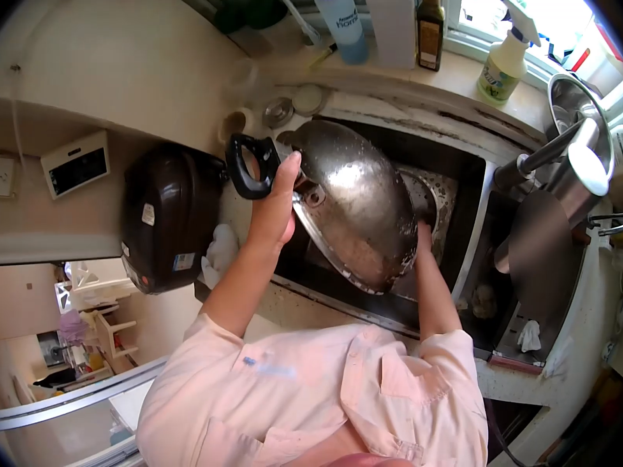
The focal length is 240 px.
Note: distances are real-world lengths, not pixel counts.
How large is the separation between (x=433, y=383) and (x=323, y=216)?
257mm

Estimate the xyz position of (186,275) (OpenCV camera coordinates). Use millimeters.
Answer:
(-304, 102, 518)

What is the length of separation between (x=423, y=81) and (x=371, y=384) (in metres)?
0.521

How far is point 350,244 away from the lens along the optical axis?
0.295m

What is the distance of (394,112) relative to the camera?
1.487ft

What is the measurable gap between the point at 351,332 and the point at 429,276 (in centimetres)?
18.9

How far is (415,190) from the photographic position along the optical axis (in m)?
0.585

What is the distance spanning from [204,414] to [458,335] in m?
0.355

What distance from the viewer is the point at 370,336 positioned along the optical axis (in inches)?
14.92

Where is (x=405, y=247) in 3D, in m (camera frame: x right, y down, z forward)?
(0.138, 0.021, 0.333)

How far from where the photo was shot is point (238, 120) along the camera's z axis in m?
0.479

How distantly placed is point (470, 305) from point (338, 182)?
0.606 m

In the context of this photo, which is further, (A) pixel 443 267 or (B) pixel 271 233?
(A) pixel 443 267

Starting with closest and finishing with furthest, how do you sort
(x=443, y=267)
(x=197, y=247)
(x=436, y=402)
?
(x=436, y=402)
(x=197, y=247)
(x=443, y=267)

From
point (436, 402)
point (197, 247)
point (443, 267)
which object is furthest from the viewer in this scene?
point (443, 267)

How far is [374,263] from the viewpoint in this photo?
309 millimetres

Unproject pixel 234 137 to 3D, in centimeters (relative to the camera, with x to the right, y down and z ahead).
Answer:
(-8.3, -10.6, 23.8)

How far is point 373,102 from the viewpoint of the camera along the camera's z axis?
466 mm

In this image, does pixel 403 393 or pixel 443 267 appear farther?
pixel 443 267

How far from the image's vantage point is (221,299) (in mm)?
302

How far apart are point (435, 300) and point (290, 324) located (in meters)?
0.333

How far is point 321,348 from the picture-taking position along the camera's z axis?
29.7 centimetres

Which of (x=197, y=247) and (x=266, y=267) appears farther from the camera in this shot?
(x=197, y=247)
